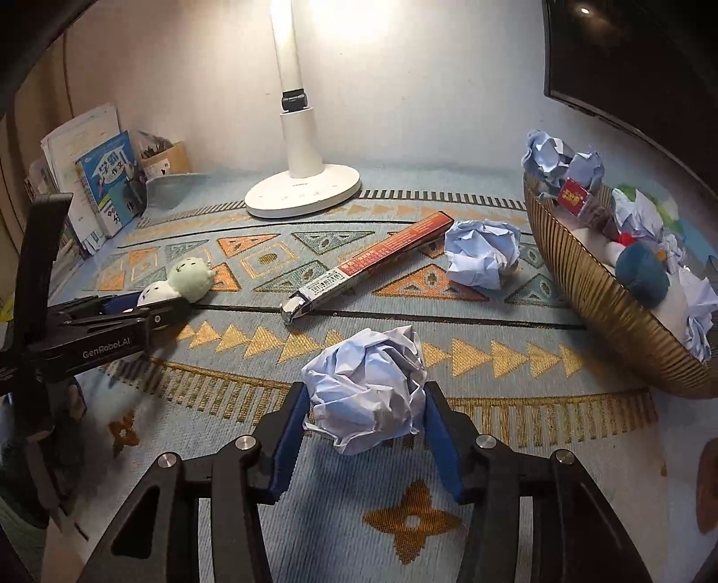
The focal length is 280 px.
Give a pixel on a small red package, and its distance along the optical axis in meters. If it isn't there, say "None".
[577, 197], 0.109 m

